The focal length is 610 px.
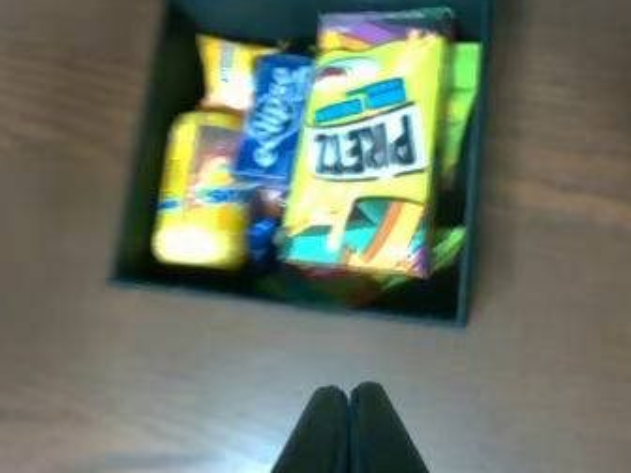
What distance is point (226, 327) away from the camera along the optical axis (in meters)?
0.405

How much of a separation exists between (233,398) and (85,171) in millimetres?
196

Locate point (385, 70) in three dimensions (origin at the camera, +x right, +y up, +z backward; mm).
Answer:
(39, 91, -327)

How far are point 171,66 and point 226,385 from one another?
8.07 inches

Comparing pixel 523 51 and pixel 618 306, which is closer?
pixel 618 306

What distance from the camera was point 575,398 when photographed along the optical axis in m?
0.350

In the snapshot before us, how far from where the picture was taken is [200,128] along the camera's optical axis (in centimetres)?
36.7

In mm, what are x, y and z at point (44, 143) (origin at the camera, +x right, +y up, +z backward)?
(-202, 70, -458)

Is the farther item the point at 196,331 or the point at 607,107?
the point at 196,331

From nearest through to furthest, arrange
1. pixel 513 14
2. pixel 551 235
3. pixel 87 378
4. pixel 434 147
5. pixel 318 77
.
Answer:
1. pixel 434 147
2. pixel 318 77
3. pixel 551 235
4. pixel 513 14
5. pixel 87 378

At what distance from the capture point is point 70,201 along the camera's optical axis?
445mm

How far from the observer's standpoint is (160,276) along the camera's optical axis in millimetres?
377

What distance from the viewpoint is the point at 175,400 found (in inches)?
15.94

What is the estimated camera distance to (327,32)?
0.346 metres

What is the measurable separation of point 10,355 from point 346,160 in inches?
11.23

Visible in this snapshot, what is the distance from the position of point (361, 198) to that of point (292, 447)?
0.806 feet

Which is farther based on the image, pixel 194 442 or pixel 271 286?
pixel 194 442

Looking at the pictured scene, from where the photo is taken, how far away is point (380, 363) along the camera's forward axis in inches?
14.90

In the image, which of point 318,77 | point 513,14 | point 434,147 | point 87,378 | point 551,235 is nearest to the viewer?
point 434,147

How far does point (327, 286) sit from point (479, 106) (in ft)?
0.433

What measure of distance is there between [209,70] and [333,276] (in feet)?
0.523

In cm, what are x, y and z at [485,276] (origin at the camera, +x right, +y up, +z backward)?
(10.5, -2.5, -37.1)

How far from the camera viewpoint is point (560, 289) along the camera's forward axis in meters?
0.360
